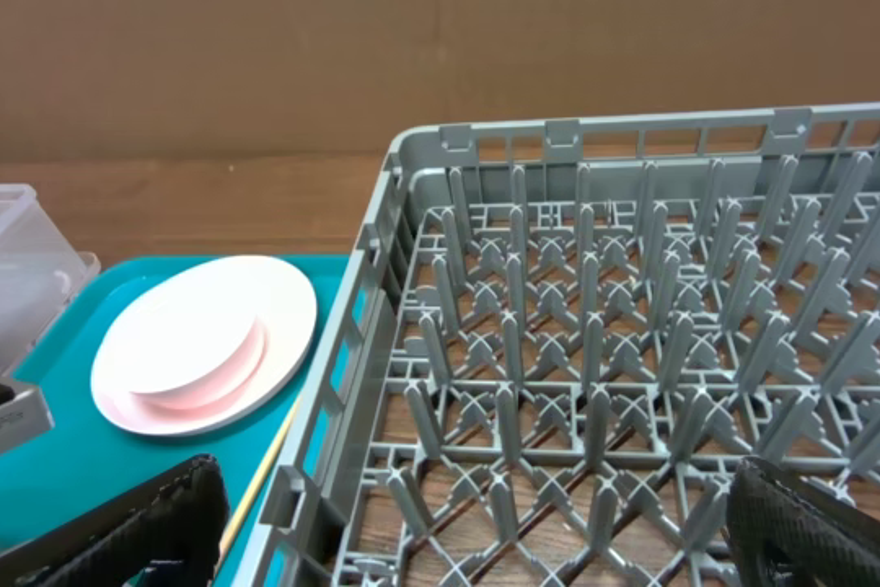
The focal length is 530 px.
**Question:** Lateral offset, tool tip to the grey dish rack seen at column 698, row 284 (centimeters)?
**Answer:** right: 17.8 centimeters

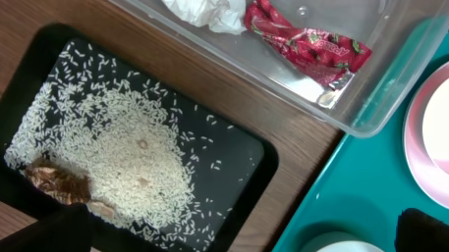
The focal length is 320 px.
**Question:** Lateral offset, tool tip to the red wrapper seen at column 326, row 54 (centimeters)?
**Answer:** right: 7.9 centimeters

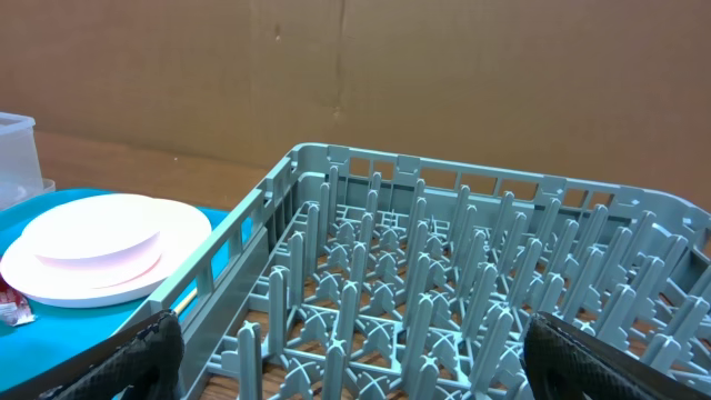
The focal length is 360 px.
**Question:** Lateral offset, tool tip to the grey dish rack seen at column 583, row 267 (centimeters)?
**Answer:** right: 20.7 centimeters

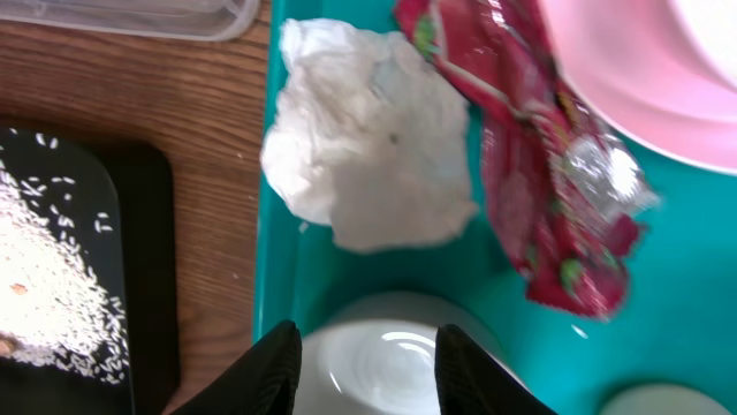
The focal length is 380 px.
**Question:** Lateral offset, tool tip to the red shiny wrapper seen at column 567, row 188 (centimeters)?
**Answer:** right: 6.0 centimeters

